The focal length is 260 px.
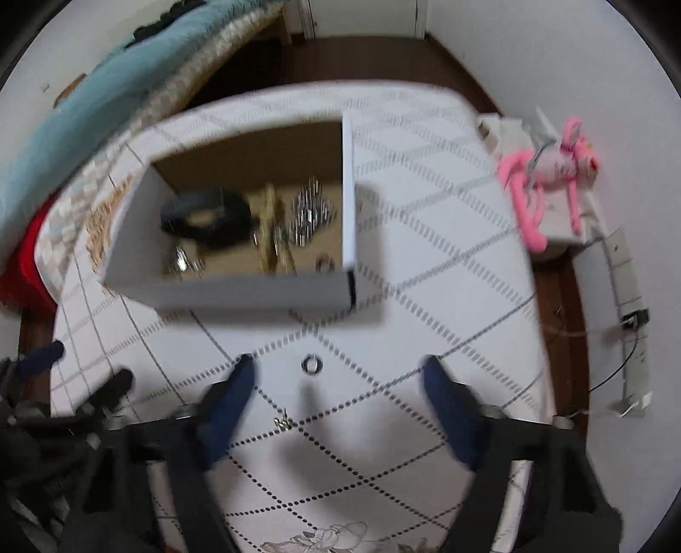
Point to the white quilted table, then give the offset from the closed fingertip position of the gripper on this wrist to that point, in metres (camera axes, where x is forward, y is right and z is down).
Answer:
(447,264), offset (0.059, 0.082, -0.056)

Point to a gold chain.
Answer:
(273, 230)

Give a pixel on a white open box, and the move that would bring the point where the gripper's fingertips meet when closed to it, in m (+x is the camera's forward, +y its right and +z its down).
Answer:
(251, 292), offset (0.016, -0.050, -0.035)

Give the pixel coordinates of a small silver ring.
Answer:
(312, 365)

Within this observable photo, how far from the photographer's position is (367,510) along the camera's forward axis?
135 mm

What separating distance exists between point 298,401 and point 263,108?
13.56 inches

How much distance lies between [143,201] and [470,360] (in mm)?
288

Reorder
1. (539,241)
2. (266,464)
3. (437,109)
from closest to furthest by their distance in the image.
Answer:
(266,464)
(437,109)
(539,241)

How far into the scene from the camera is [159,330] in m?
0.191

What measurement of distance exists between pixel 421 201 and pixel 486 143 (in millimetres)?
266

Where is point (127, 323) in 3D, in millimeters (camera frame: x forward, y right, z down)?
(196, -207, 34)

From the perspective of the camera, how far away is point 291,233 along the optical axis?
203mm

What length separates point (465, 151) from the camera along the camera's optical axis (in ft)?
0.742

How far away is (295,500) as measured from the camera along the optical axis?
141mm

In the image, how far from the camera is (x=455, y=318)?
0.174m

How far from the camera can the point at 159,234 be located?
19.7cm

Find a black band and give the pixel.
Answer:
[207,215]

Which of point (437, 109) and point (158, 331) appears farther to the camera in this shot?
point (437, 109)

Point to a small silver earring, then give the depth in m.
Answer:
(283, 422), 0.162 m

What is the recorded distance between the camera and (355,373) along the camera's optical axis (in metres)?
0.170

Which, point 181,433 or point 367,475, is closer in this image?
point 181,433

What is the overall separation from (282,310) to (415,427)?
12.5 centimetres

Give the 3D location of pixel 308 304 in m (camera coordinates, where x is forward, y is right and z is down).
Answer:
(0.173, -0.019, 0.010)
